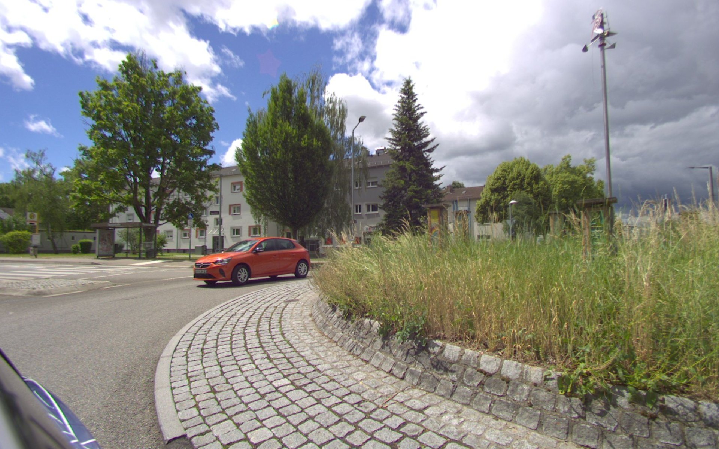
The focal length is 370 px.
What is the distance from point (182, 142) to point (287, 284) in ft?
73.0

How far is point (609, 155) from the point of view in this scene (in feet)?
24.3

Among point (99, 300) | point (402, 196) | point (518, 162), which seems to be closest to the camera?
point (99, 300)

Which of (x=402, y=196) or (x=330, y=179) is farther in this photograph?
(x=402, y=196)

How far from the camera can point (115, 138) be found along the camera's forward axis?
28.2 m

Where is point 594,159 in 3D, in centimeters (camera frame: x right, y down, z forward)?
(3983, -1028, 6194)

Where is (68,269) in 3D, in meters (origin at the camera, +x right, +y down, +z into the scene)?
(-15.69, 2.49, 20.56)

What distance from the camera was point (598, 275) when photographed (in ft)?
10.6

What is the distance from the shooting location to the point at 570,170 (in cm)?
6487

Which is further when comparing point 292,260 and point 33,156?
point 33,156

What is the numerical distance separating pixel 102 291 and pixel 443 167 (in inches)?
1074

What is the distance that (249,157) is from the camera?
19.3 metres

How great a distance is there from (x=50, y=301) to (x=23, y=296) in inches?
73.1

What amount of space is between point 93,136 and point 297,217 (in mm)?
18810

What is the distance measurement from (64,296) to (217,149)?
23731mm

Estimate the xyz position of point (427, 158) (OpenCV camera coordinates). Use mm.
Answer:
(6379, -5503, 32435)

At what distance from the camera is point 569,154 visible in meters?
63.4

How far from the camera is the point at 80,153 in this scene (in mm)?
27897

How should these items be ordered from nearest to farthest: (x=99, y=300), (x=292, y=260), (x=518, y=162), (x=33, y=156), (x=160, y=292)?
(x=99, y=300) → (x=160, y=292) → (x=292, y=260) → (x=33, y=156) → (x=518, y=162)

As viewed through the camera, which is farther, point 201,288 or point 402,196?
point 402,196

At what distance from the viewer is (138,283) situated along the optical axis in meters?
13.6

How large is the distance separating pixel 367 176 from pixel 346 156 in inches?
95.9

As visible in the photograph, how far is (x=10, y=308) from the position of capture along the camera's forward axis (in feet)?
27.9
